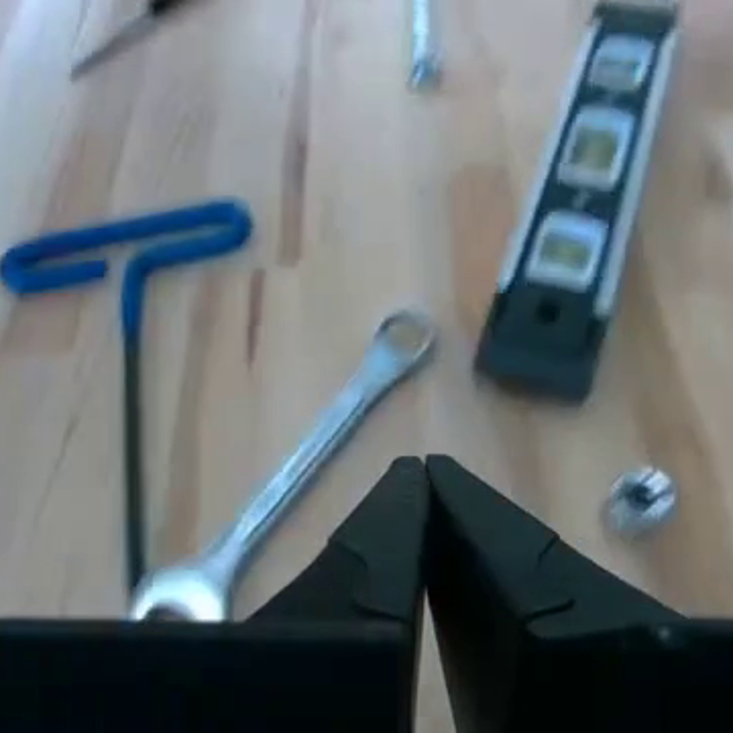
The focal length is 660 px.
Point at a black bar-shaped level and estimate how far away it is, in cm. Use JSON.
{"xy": [573, 198], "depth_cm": 25.4}
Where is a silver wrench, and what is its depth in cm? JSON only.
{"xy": [304, 459], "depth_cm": 21.4}
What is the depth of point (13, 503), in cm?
21.9
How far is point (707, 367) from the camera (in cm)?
22.7
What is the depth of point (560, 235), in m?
0.245
